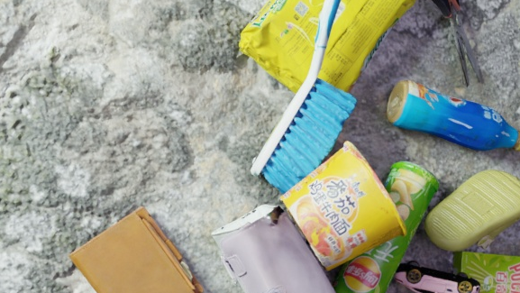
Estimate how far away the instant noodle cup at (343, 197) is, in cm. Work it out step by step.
Edge pixels: (345, 142), (404, 235)
Real size: about 13.5 cm
Apparent size = sqrt((404 - 345)^2 + (235 - 142)^2) = 110 px
Focal length: about 830 px
Depth = focal length * real size / apparent size = 830 * 13.5 / 110 = 101.9 cm
